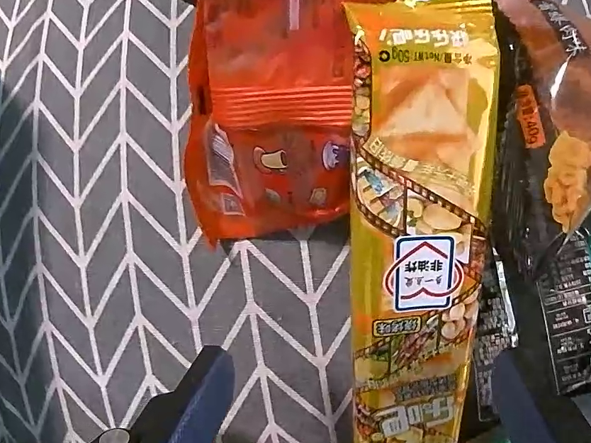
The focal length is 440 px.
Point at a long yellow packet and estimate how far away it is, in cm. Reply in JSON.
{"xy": [427, 59], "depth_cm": 10.5}
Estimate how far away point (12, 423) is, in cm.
16.6
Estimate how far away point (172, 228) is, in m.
0.187
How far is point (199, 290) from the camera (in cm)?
18.7
